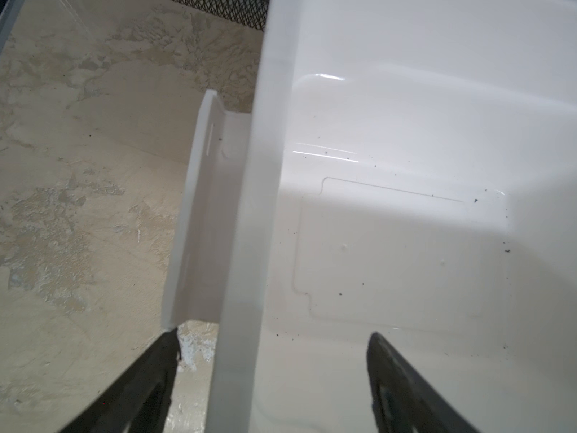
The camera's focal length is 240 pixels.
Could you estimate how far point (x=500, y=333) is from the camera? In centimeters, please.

28.3 centimetres

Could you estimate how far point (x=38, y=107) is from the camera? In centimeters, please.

22.7 centimetres

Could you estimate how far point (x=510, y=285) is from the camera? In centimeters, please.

29.1 centimetres

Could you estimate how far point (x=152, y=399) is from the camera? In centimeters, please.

7.4 centimetres

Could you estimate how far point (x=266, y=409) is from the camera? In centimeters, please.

23.3 centimetres

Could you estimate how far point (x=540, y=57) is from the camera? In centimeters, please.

14.7 centimetres

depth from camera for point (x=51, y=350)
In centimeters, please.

20.7 centimetres

